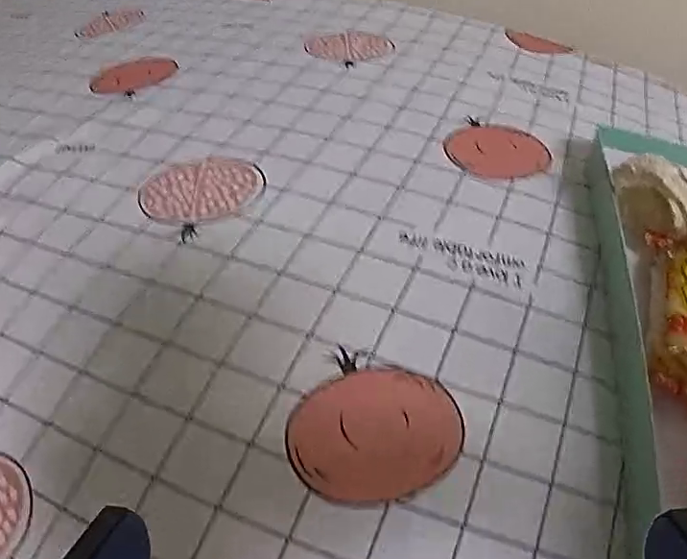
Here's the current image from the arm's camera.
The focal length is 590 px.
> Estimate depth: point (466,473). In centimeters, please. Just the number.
21
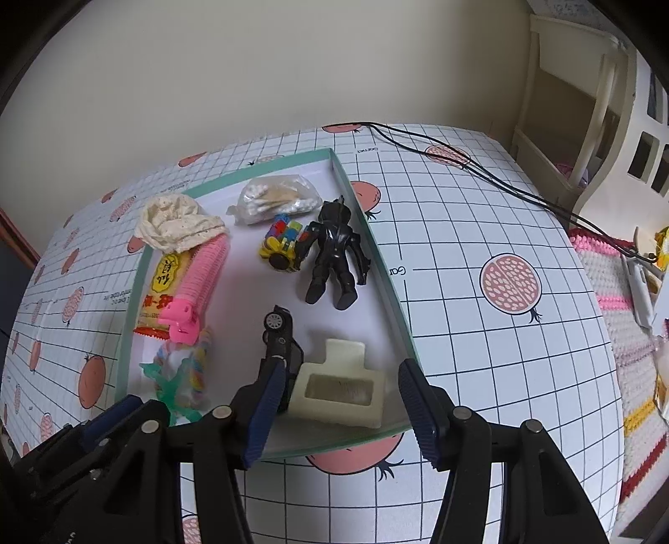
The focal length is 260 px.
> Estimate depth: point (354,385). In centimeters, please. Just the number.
14
